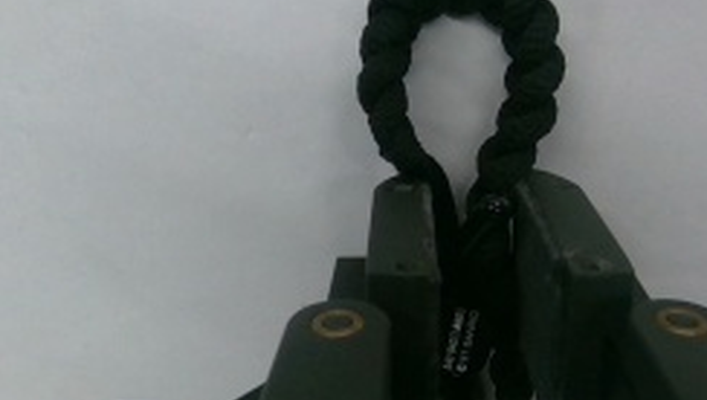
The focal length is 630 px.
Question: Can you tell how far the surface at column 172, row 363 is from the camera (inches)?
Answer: About 4.9 in from the camera.

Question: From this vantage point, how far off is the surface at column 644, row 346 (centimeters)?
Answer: Close to 6.5 cm.

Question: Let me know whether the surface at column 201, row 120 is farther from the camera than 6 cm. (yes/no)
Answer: yes

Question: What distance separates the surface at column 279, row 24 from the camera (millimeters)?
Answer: That's 115 mm.

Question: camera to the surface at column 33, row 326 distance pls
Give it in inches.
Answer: It's roughly 5.1 in from the lens.

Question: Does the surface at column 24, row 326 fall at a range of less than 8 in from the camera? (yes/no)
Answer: yes

